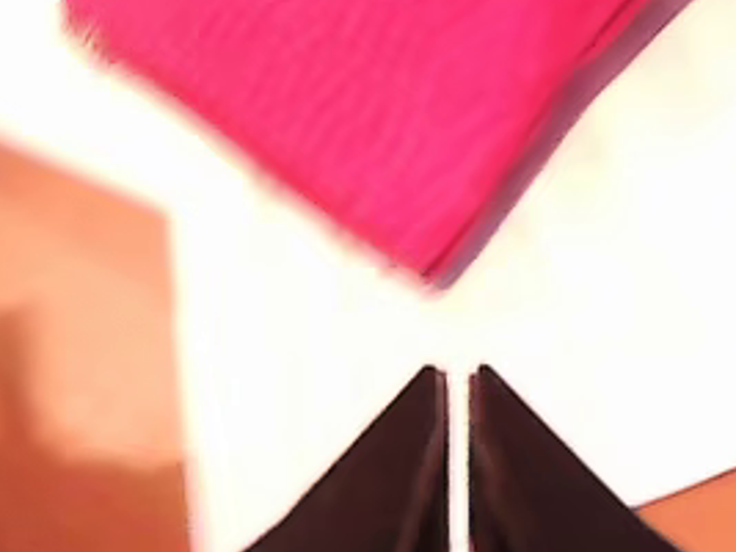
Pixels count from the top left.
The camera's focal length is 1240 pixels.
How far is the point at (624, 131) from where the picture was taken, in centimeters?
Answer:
About 33.1 cm.
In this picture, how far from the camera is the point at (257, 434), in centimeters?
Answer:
About 33.0 cm.
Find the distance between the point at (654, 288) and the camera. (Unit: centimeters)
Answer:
About 30.3 cm.
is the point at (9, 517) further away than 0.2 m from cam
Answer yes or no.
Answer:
Yes.
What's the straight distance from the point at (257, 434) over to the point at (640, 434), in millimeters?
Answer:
About 101 mm.
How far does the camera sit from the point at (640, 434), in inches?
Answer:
About 11.2 in.
